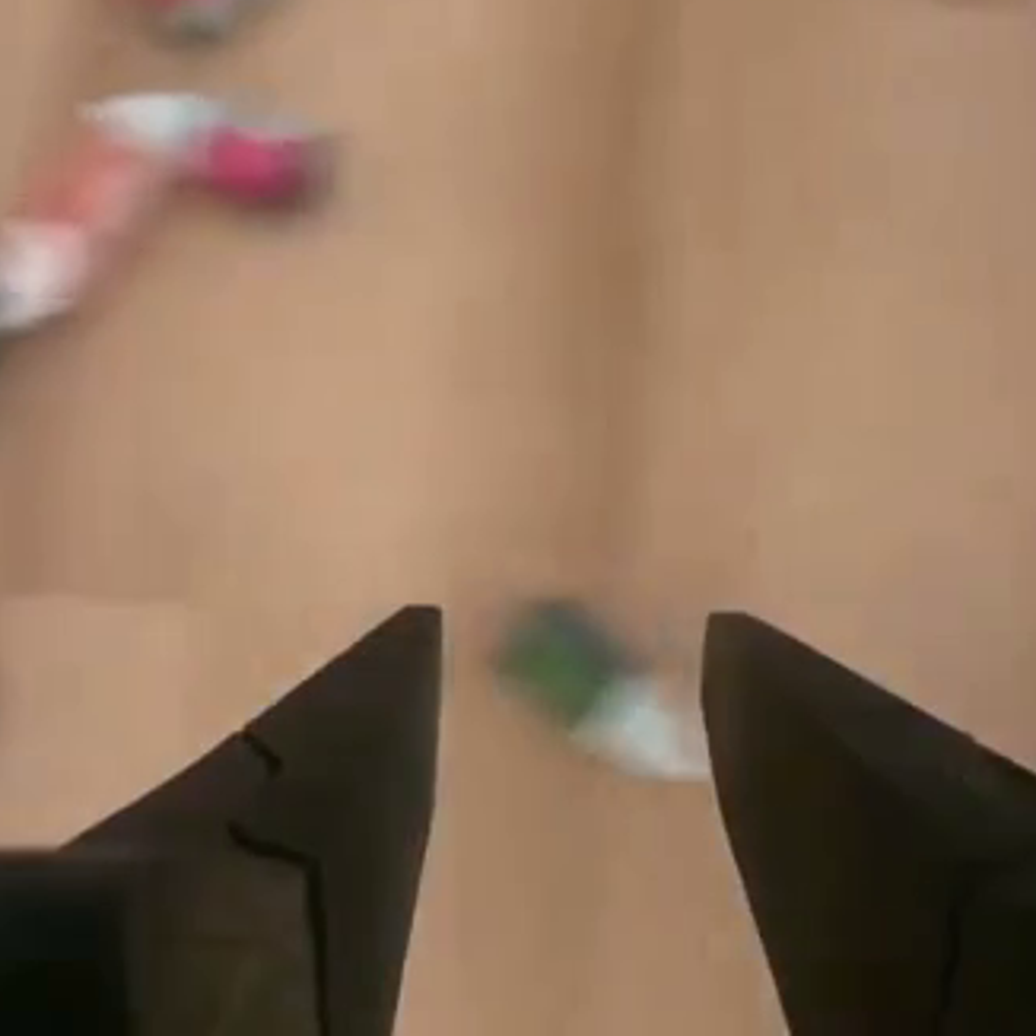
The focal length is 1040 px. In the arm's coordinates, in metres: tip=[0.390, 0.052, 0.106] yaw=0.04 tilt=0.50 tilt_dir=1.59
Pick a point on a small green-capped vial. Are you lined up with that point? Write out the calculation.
Small green-capped vial: at (595, 684)
Spot straight below the gripper: (543, 632)
Error right in the image ≈ 0.011 m
Error up in the image ≈ -0.010 m
Image right, in the arm's axes = (cos(yaw), sin(yaw)) = (cos(0.04), sin(0.04)) = (0.999, 0.040)
Image up, in the arm's axes = (-sin(yaw), cos(yaw)) = (-0.040, 0.999)
Move = error right × image right + error up × image up = 0.011 × (0.999, 0.040) + (-0.010) × (-0.040, 0.999) = (0.011, -0.010) m
New position = tip + move = (0.390, 0.052) + (0.011, -0.010) = (0.401, 0.042) m
Distance to move = √(0.011² + (-0.010)²) = 0.015 m
Lined up (within 0.02 m)? 0.015 < 0.02, so yes
